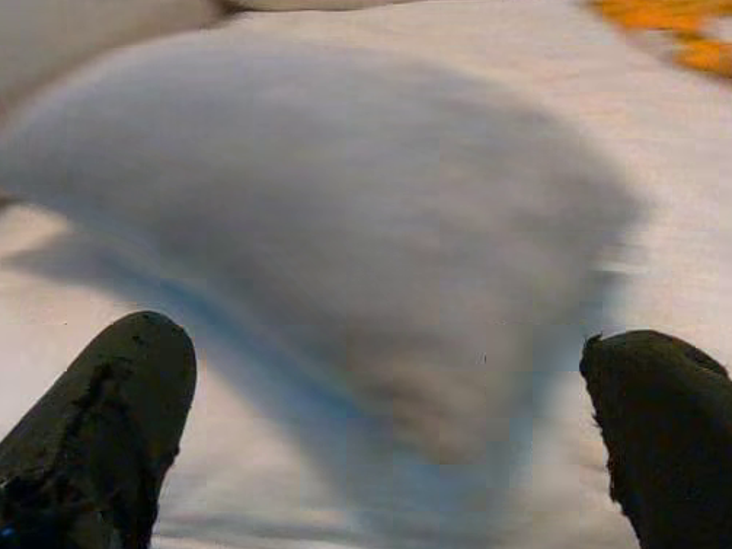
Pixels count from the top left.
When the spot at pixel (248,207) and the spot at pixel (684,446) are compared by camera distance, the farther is the spot at pixel (248,207).
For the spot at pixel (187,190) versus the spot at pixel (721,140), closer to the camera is the spot at pixel (187,190).
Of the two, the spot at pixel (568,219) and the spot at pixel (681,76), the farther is the spot at pixel (681,76).
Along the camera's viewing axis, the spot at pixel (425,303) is 9.2 in out.
